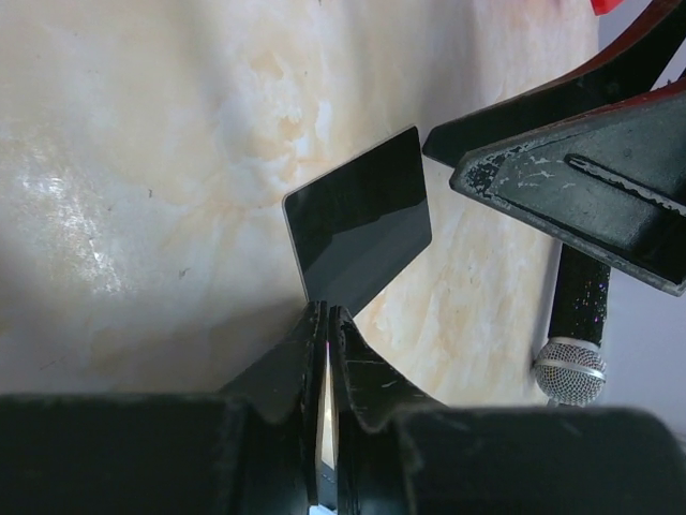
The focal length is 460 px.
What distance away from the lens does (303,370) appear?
91mm

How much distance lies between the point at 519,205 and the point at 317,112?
7.4 cm

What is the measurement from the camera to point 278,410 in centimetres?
6.9

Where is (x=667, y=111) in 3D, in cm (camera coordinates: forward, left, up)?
(14.1, -9.6, 4.4)

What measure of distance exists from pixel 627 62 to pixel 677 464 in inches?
7.87

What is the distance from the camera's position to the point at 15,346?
0.273ft

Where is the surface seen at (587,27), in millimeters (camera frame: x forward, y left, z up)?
(432, -225, 212)

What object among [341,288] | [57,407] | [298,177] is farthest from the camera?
[341,288]

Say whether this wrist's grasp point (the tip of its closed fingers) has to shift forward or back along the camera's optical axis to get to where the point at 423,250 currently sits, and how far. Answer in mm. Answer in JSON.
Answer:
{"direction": "forward", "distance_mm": 62}

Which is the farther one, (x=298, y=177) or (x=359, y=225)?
(x=359, y=225)

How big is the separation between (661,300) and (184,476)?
0.752 m

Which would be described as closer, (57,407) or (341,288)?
(57,407)

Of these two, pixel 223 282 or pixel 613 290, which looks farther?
pixel 613 290

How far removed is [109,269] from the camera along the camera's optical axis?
0.097 meters

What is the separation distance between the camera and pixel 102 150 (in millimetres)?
93

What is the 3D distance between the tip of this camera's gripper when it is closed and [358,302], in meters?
0.027

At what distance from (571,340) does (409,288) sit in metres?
0.229

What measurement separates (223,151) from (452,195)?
14.2cm

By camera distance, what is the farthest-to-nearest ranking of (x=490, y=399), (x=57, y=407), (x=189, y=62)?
(x=490, y=399), (x=189, y=62), (x=57, y=407)

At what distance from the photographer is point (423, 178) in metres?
0.206

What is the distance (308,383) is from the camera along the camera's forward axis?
0.274 ft

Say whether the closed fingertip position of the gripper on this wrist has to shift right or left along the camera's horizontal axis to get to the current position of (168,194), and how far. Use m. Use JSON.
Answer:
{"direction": "left", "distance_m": 0.034}

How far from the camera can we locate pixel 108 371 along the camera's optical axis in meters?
0.098

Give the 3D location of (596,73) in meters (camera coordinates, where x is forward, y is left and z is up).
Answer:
(0.187, -0.101, 0.073)

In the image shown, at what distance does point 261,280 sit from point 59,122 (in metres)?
0.065

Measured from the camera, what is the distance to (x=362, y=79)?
0.162 m

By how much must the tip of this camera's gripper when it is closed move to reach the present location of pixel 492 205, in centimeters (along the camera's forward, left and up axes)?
(0.9, -5.7, 3.7)
